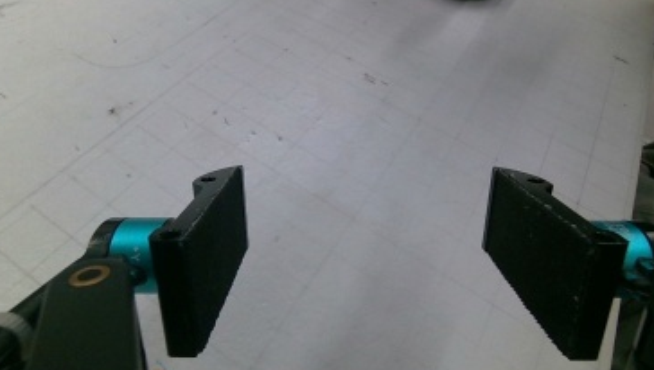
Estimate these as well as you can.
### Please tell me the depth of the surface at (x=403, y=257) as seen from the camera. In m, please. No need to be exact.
0.18 meters

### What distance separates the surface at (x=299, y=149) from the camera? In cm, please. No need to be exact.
21 centimeters

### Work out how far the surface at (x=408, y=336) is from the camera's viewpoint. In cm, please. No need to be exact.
16 centimeters

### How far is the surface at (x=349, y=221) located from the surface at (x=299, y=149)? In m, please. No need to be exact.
0.05 meters

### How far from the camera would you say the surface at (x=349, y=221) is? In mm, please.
187 millimeters

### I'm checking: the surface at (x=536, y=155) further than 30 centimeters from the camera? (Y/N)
N

